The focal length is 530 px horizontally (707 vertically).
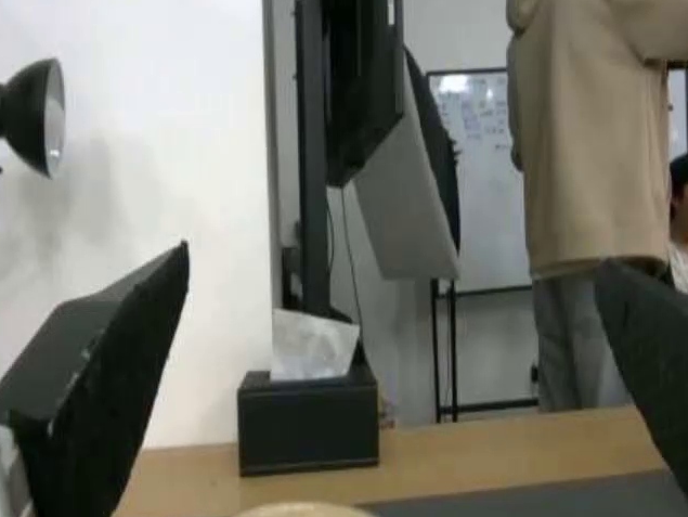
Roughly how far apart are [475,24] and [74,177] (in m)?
2.809

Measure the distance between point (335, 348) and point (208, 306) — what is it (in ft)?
0.806

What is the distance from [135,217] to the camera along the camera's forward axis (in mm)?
887

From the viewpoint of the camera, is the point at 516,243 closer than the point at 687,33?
No

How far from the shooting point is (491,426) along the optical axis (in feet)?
2.866

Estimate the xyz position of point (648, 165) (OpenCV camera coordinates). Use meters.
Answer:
(0.749, -0.172, 1.284)

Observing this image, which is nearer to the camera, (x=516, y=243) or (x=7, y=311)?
(x=7, y=311)

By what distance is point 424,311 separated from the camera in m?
3.200

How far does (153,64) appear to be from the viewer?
2.924 feet

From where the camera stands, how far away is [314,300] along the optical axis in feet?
3.408

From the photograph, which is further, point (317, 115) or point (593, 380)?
point (593, 380)

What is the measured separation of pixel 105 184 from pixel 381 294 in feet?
7.960

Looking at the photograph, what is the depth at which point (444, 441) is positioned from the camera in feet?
2.686

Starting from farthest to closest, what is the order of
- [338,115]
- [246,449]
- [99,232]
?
[338,115] → [99,232] → [246,449]

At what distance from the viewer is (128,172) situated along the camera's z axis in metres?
0.887

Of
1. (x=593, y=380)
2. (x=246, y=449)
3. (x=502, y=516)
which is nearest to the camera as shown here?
(x=502, y=516)

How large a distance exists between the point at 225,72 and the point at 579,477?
712 mm

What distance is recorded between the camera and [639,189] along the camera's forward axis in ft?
4.188

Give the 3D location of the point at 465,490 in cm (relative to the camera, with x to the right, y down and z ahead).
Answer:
(15.3, 21.8, 65.2)

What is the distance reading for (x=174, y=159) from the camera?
2.927ft

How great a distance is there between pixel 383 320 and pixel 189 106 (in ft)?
7.937

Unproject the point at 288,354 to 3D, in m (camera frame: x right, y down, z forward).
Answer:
(-0.081, 0.108, 0.786)

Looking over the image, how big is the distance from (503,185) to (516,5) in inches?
60.01
